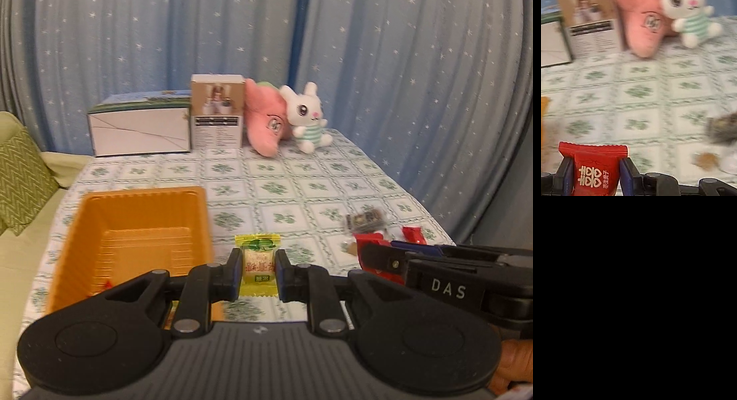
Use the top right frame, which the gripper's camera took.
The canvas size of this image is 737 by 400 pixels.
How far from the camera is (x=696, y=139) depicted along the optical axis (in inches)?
15.20

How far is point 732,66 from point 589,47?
36.1 cm

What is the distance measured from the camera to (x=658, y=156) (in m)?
0.37

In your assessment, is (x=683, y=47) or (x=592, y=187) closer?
(x=592, y=187)

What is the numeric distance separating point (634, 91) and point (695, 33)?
22.4 cm

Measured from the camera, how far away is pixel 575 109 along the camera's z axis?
49.1 centimetres

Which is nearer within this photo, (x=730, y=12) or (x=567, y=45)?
(x=567, y=45)

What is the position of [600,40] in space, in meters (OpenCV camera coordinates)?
(-0.096, -0.147, 0.650)

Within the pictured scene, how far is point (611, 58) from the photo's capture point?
0.65 m

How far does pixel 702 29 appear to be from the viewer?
1.980 ft

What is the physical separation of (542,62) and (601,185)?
0.60m

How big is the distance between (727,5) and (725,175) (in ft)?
2.01

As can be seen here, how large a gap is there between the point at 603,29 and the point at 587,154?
54.6 cm

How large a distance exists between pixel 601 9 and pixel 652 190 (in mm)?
574

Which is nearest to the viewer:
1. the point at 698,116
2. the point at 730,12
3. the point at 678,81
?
the point at 698,116

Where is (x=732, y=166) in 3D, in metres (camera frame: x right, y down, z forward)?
(0.130, 0.091, 0.330)

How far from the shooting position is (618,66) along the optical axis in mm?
603

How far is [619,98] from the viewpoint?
1.628ft

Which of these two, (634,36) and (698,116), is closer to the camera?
(698,116)

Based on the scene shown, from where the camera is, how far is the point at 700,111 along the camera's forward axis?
1.428 ft

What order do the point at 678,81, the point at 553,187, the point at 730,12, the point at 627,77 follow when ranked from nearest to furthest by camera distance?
1. the point at 553,187
2. the point at 678,81
3. the point at 627,77
4. the point at 730,12

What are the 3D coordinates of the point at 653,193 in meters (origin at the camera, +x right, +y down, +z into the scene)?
(0.006, 0.036, 0.095)

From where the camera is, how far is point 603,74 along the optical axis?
1.910 ft
